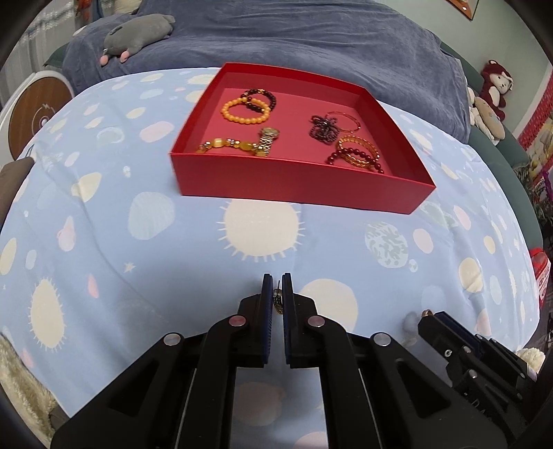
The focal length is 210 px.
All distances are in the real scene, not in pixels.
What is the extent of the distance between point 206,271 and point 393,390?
134mm

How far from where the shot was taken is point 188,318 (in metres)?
0.123

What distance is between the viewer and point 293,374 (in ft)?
0.375

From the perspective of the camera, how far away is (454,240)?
0.200 meters

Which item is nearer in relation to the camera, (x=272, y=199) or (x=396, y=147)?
(x=272, y=199)

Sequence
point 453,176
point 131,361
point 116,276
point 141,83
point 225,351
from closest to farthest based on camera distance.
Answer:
point 225,351 → point 131,361 → point 116,276 → point 453,176 → point 141,83

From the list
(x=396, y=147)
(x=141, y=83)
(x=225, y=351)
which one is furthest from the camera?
(x=141, y=83)

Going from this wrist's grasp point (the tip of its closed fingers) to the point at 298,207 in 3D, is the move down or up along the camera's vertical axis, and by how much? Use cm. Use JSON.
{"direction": "up", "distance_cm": 5.0}

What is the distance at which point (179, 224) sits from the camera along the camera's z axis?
15.9cm

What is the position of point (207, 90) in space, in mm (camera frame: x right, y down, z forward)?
(-79, -153, 198)

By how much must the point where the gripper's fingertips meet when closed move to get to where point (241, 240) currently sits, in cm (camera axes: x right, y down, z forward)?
(-2.7, -2.2, 3.0)

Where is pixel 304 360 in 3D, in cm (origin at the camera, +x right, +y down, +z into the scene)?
(1.0, 5.0, 6.6)

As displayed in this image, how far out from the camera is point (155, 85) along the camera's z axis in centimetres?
29.8

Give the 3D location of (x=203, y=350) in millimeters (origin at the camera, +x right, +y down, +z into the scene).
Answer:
(-26, 44, 62)

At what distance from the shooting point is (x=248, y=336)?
0.242ft

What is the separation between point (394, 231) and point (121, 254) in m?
0.249

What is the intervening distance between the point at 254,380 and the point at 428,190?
221mm

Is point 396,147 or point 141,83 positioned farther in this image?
point 141,83

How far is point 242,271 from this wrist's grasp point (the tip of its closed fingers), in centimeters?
3.0

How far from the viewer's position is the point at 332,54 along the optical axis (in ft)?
2.473

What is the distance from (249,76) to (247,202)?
0.242m

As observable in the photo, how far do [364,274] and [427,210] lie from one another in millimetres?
145

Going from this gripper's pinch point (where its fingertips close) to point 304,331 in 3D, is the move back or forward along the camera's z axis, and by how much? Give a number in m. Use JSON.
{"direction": "back", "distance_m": 0.055}

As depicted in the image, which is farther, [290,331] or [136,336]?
[136,336]

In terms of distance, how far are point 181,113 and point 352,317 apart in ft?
1.010

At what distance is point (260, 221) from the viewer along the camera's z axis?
0.567ft

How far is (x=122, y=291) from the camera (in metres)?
0.121
